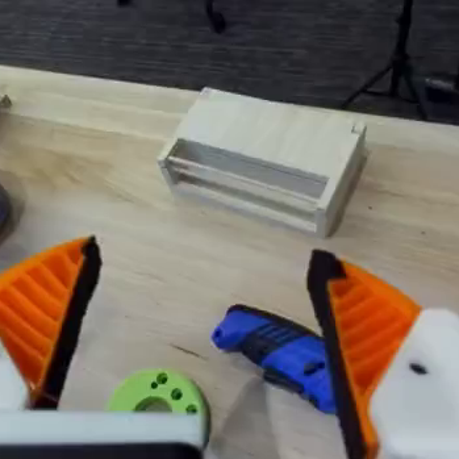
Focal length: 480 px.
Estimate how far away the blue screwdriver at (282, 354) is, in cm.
40.4
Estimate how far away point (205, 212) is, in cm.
51.9
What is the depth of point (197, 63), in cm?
199.9
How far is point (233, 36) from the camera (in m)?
2.04
